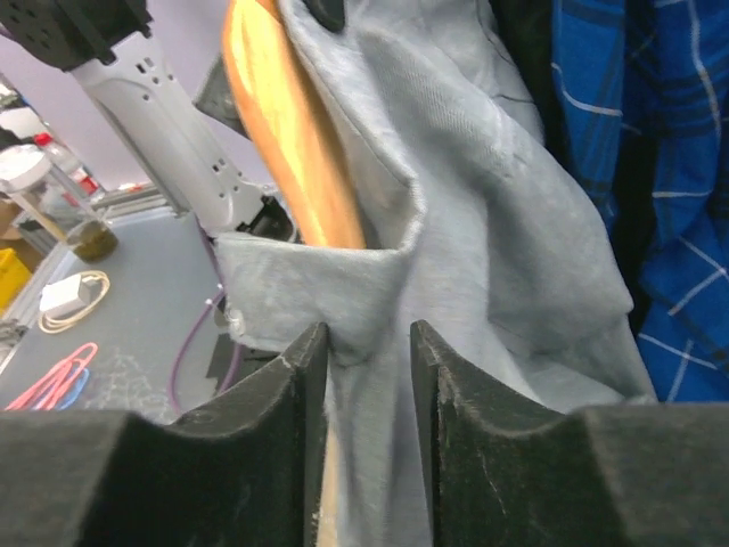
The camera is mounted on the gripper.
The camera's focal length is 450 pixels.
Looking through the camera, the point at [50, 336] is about sixty-nine centimetres away.
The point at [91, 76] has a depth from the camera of thirty-six centimetres.
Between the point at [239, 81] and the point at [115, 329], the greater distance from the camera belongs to the point at [115, 329].
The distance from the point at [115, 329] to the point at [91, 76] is forty-one centimetres.
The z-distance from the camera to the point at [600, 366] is thirty-three centimetres.
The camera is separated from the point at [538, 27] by twenty-eight centimetres.
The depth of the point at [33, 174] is sixty-six centimetres.
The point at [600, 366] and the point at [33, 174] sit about seventy-eight centimetres from each other.
